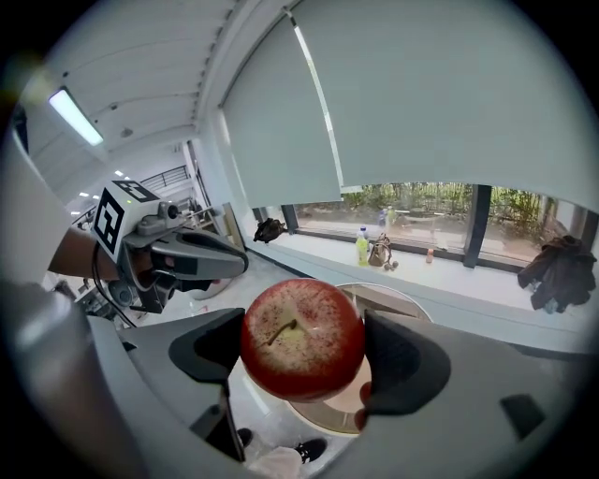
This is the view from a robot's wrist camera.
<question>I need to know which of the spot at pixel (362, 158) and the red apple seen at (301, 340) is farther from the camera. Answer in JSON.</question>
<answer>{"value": "spot at pixel (362, 158)"}</answer>
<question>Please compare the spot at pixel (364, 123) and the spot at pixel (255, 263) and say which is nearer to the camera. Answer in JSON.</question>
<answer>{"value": "spot at pixel (364, 123)"}</answer>
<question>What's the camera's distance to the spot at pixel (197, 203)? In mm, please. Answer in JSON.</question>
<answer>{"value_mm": 6611}</answer>
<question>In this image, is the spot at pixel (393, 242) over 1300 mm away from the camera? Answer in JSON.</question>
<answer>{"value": false}</answer>
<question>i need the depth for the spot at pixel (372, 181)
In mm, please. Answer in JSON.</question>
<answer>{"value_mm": 856}</answer>
